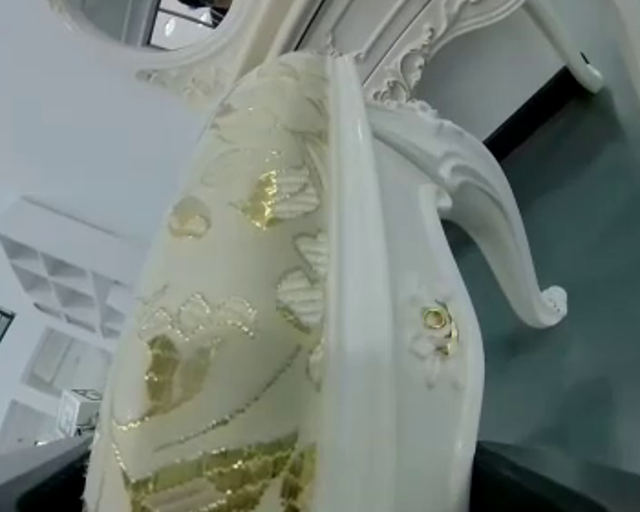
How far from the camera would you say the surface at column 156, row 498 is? 0.037 metres.
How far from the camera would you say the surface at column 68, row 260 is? 1.019 metres.
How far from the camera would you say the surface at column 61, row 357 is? 2.786 metres.
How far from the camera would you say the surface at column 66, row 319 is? 1.463 metres.
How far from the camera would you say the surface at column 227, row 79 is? 0.751 metres.
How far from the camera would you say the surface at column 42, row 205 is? 1.070 metres.
